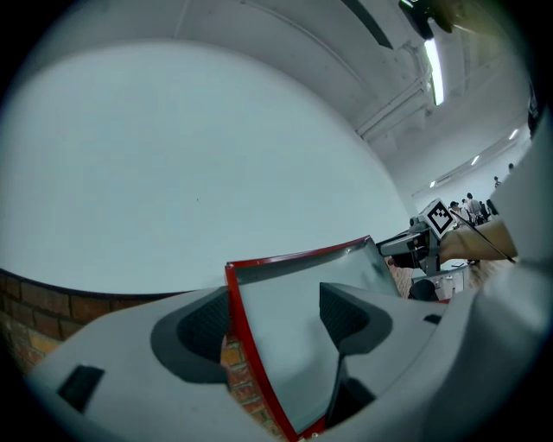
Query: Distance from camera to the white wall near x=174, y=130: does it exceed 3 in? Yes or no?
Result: Yes.
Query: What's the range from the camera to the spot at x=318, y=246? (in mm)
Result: 228 mm.
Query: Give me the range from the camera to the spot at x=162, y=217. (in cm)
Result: 11.8 cm.
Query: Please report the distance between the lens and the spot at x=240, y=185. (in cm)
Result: 18.8 cm.
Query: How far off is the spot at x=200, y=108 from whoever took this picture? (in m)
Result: 0.199 m.
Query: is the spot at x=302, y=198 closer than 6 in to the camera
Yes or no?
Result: No.
